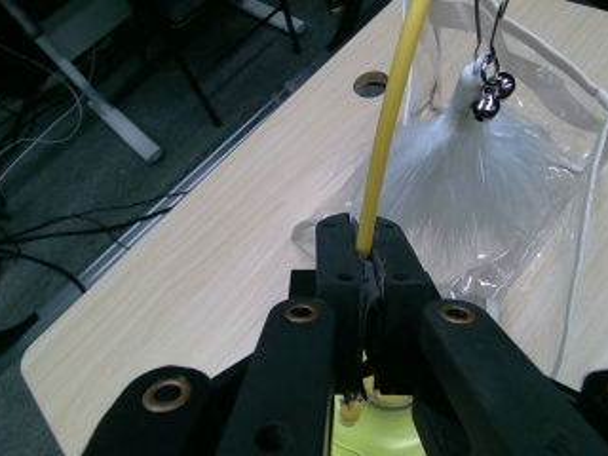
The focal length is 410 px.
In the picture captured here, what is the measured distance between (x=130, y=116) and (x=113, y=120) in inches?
2.74

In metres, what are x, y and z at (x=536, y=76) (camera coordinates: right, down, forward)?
(0.175, -0.114, 0.302)

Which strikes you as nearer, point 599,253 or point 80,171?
point 599,253

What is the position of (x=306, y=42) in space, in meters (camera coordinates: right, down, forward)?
(0.012, -0.709, 1.576)

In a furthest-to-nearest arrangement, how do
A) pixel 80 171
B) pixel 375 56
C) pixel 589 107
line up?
pixel 80 171 → pixel 375 56 → pixel 589 107

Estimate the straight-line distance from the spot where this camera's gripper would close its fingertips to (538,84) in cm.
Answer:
28.0

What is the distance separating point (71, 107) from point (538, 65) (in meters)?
1.899

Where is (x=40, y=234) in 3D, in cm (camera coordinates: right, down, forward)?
(-91.4, 2.4, 146.2)

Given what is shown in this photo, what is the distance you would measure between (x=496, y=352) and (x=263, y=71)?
1.630 meters

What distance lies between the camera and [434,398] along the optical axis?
7.4 cm

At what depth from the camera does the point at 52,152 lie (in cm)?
165.0

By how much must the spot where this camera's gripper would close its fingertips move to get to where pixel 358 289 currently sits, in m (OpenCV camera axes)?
(-0.003, 0.005, -0.030)

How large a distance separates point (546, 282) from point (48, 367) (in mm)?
534

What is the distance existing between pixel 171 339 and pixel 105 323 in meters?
0.091

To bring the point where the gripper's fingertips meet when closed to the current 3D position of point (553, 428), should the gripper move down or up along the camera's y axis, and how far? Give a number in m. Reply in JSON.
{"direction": "down", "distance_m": 0.016}

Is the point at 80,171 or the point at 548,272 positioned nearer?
the point at 548,272

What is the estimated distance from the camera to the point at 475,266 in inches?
15.49

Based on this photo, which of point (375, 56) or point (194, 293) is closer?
point (194, 293)

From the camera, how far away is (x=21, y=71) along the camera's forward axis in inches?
67.62

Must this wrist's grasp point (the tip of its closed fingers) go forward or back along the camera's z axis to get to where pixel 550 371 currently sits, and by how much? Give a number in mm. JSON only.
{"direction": "forward", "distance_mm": 232}

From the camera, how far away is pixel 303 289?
3.70 inches

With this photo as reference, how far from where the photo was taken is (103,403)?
17.10 inches

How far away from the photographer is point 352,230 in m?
0.116

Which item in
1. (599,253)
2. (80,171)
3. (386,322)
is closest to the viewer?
(386,322)

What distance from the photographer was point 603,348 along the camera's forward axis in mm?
342

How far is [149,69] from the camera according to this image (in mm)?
1745

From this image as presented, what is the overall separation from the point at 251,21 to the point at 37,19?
0.762 meters
